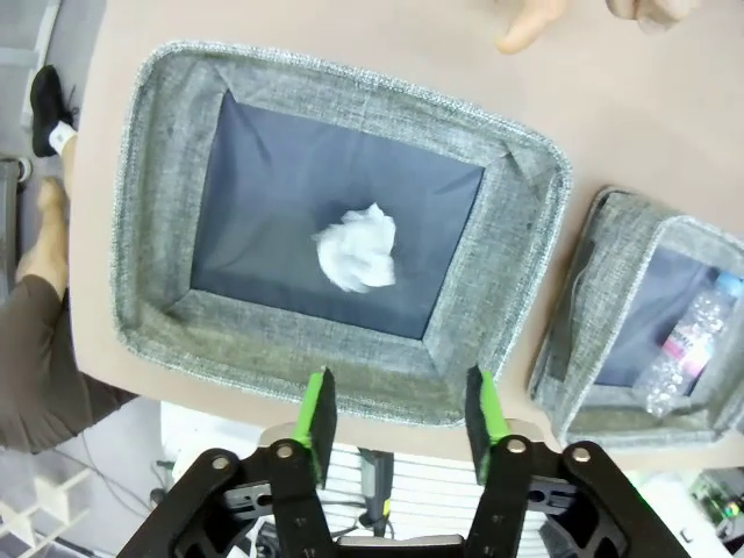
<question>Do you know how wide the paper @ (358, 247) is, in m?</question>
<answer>Something like 0.058 metres.</answer>
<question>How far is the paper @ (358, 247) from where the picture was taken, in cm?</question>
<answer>Close to 30.1 centimetres.</answer>
